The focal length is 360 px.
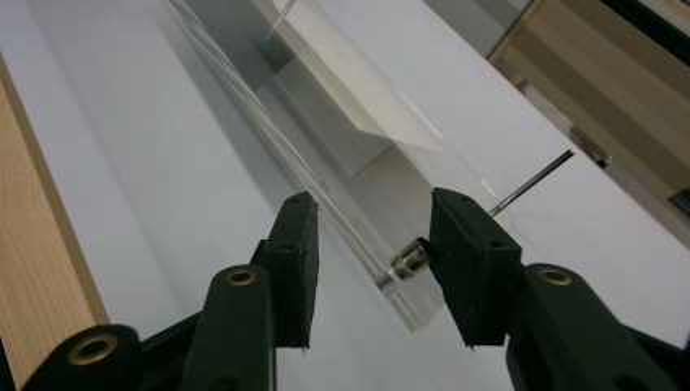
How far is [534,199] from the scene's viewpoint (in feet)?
1.069

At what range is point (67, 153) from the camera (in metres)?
0.180

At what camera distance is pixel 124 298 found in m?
0.151

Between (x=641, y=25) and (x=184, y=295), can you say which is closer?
(x=184, y=295)

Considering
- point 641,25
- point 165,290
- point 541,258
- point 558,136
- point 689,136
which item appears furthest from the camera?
point 689,136

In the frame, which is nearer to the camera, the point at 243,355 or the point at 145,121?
the point at 243,355

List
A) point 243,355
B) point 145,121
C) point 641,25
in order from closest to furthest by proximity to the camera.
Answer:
point 243,355 < point 145,121 < point 641,25

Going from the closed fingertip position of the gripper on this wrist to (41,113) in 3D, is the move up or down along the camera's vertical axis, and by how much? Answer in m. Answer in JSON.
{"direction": "up", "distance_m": 0.050}

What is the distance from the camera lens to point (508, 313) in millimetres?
76

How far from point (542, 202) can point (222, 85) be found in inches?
11.60

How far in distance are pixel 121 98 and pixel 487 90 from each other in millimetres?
384

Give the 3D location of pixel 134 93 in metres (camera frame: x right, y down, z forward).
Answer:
(-0.131, -0.063, 0.219)

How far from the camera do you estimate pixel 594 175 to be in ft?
1.340

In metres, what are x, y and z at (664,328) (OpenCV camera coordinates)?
(0.260, 0.108, 0.286)

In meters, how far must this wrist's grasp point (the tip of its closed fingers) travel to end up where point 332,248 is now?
0.099

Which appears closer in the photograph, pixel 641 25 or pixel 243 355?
pixel 243 355

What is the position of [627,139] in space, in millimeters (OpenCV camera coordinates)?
(973, -192, 1206)

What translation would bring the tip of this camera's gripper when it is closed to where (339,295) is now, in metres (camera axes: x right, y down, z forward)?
(-0.012, 0.047, 0.078)

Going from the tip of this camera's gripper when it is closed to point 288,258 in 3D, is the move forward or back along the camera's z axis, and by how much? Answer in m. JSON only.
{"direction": "back", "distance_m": 0.039}

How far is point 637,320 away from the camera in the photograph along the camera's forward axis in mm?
279

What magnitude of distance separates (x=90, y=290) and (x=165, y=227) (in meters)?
0.041

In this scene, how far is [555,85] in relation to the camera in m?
1.316

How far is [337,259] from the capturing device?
20.3 centimetres

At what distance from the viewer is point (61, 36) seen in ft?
0.734

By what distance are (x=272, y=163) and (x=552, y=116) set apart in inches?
77.21

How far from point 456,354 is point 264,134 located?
0.180 m

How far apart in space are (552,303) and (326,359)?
131 millimetres
